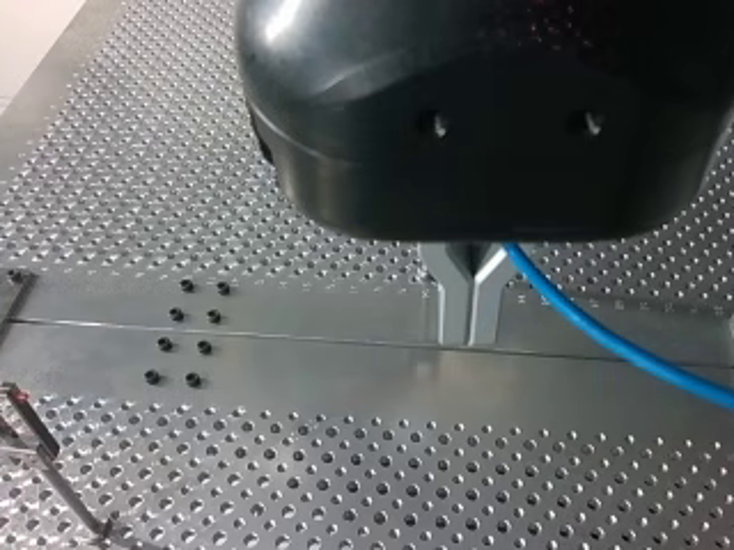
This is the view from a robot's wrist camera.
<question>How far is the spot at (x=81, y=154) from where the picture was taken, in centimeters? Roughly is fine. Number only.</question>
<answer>71</answer>
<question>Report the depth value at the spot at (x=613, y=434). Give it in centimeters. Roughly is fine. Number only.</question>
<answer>48</answer>
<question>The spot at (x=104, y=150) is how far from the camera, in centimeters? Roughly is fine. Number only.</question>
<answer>71</answer>
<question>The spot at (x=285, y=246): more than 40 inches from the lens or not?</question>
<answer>no</answer>
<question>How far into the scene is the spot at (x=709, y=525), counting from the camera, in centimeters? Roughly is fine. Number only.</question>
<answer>43</answer>
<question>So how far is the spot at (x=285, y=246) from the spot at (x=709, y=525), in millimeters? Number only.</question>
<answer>393</answer>
